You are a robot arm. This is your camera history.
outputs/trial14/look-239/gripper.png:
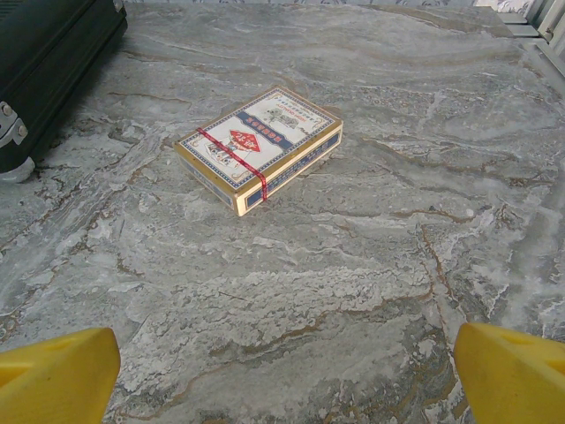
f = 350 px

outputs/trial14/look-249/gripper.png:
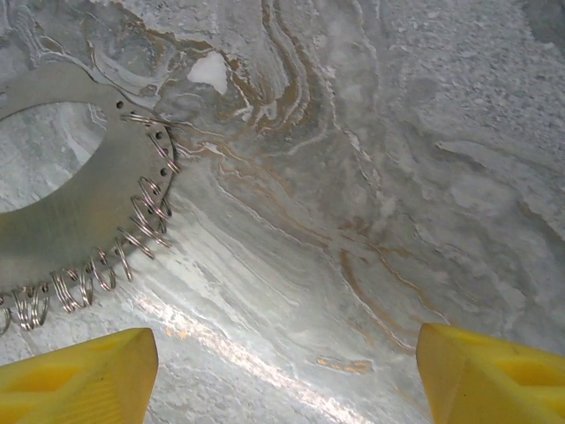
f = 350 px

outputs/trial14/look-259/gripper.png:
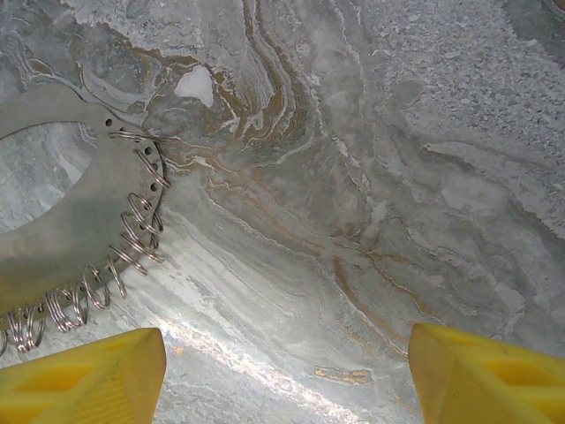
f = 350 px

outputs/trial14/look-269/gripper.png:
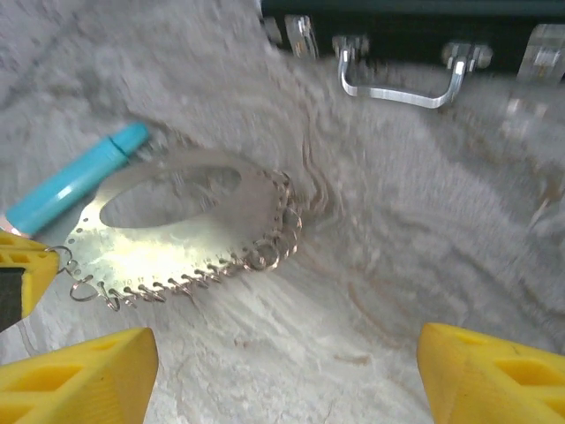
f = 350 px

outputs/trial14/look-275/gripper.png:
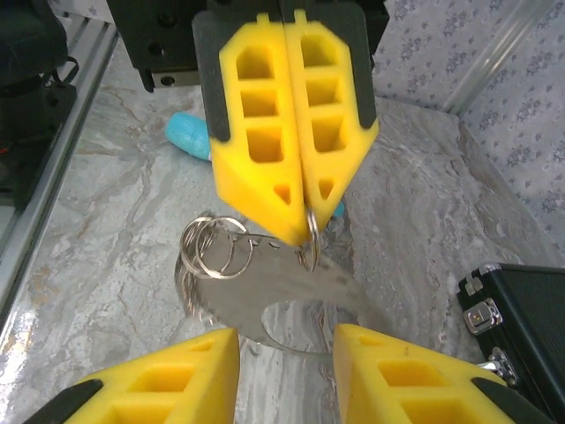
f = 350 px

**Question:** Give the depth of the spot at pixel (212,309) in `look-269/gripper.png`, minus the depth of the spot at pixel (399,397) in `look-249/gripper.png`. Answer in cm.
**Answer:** 12.3 centimetres

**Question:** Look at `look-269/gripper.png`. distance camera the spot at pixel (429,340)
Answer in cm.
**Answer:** approximately 8.7 centimetres

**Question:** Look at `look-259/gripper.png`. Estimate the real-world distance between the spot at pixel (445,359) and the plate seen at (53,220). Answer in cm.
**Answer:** approximately 19.2 centimetres

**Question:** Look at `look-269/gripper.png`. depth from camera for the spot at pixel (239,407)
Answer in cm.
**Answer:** approximately 23.0 centimetres

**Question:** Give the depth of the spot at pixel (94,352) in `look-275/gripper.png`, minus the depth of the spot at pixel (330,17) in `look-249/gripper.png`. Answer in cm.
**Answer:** 10.7 centimetres

